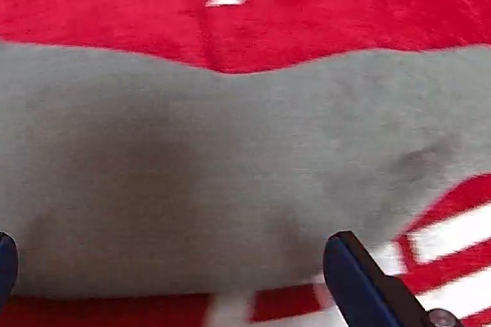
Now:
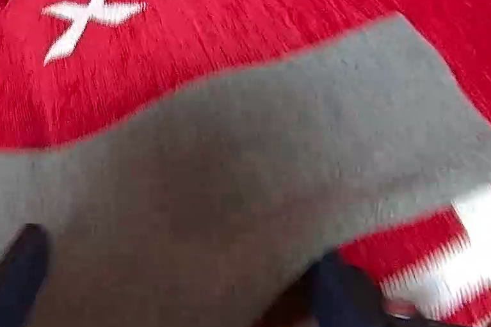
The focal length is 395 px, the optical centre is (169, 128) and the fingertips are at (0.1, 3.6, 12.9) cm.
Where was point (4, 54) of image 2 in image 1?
out of view
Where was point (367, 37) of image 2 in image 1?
[474, 53]
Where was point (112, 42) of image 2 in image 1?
[278, 6]
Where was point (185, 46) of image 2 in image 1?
[345, 25]
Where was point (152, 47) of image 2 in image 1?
[316, 19]
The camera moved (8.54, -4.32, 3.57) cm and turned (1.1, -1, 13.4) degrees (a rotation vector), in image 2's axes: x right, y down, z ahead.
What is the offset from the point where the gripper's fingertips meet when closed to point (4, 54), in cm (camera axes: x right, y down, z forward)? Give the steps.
Match in image 1: out of view, so can't triangulate
Depth ≈ 25.0 cm
Right of the camera ≈ -11.3 cm
Down from the camera ≈ -5.0 cm
Offset = (right, down, depth) − fingertips = (-11.3, -5.0, 25.0) − (0.1, 3.6, 12.9) = (-11.4, -8.6, 12.1) cm
Is that point where the fingertips would close? no
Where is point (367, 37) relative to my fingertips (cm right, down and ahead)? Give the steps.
Match in image 1: (474, 53)
Lens distortion: too large to triangulate
Depth ≈ 14.3 cm
Right of the camera ≈ 8.0 cm
Down from the camera ≈ -3.7 cm
Offset = (right, down, depth) − fingertips = (8.0, -3.7, 14.3) − (0.1, 3.6, 12.9) = (7.9, -7.3, 1.4) cm
Is that point where the fingertips would close? no
